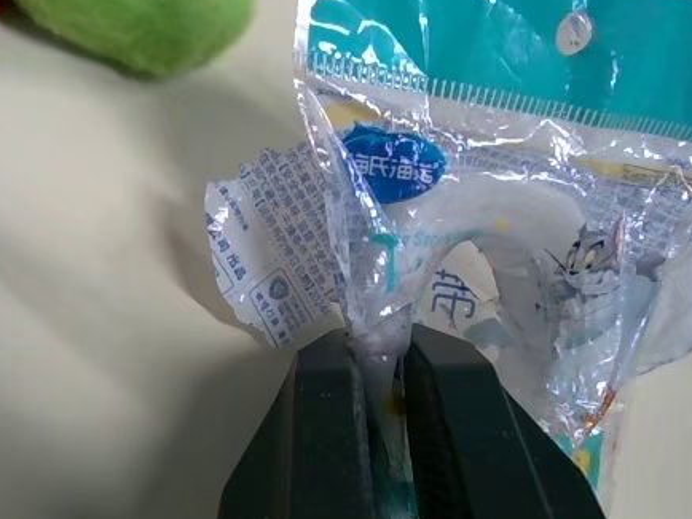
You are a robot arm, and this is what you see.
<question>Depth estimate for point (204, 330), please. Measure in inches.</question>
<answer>Roughly 4.2 in.</answer>
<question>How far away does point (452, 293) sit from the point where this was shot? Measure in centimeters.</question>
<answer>Somewhere near 10.6 cm.</answer>
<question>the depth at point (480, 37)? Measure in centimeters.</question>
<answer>I'd estimate 9.4 cm.</answer>
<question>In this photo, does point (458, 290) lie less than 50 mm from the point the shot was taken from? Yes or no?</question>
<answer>no</answer>
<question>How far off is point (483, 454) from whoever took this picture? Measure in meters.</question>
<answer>Maybe 0.065 m.</answer>
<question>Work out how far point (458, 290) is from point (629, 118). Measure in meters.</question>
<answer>0.037 m</answer>
